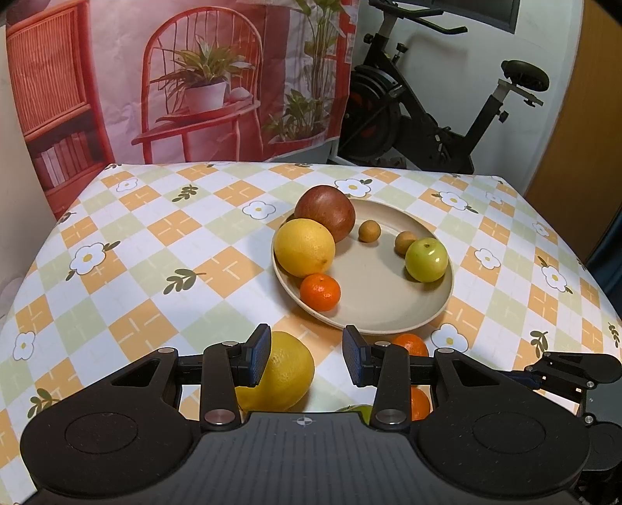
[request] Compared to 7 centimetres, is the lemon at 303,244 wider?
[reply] No.
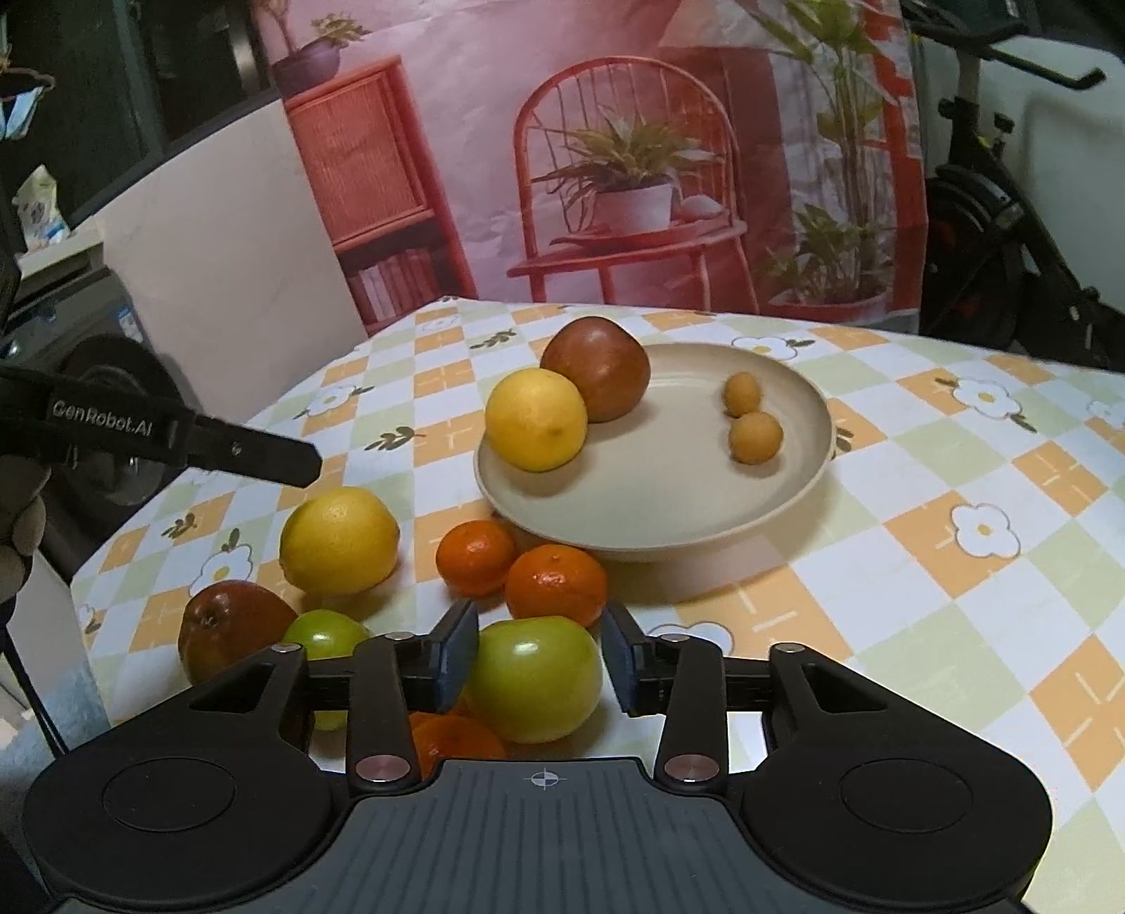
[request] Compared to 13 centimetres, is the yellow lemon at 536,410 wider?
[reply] No.
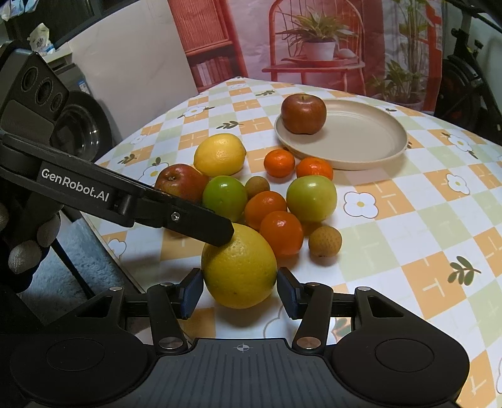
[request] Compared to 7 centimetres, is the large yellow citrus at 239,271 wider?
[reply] No.
